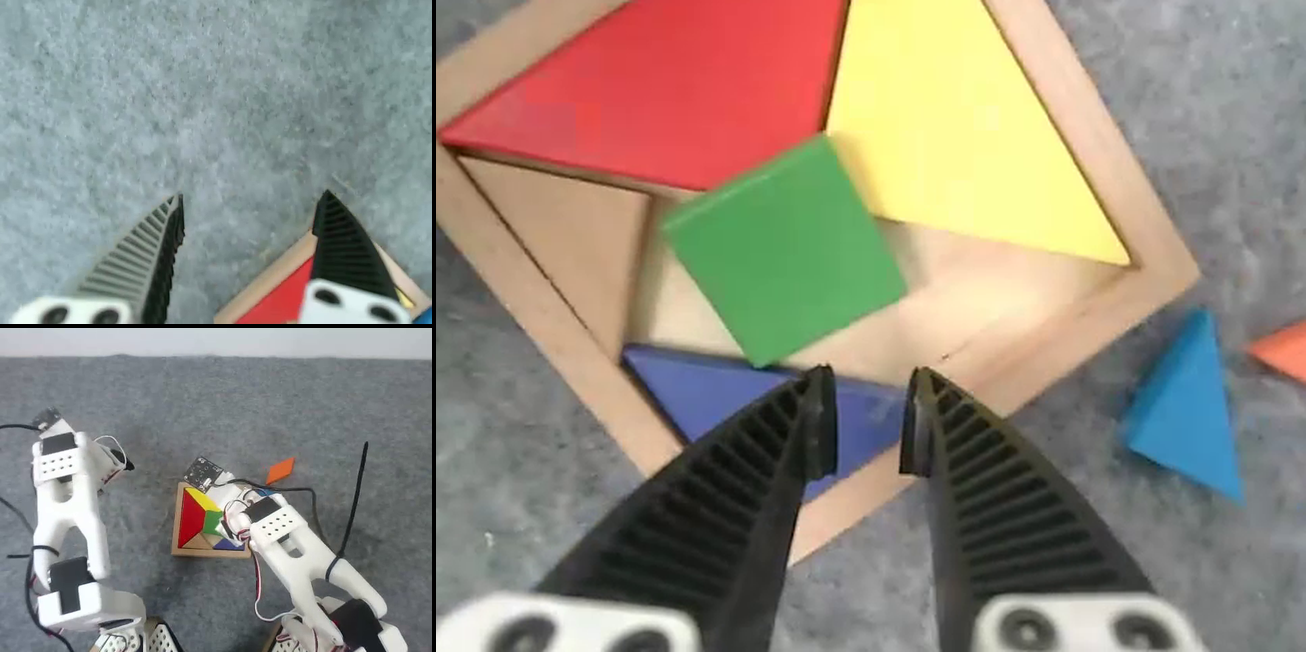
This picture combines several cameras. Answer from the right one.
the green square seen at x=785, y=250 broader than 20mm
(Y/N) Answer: Y
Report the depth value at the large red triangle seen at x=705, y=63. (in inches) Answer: Around 5.2in.
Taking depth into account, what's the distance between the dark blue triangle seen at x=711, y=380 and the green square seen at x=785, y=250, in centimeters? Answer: Somewhere around 3.1cm.
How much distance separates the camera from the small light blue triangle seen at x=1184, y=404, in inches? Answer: The camera is 6.2in from the small light blue triangle seen at x=1184, y=404.
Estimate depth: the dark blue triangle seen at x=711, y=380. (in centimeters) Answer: About 14.2cm from the camera.
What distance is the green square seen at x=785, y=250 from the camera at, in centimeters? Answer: About 13.6cm.
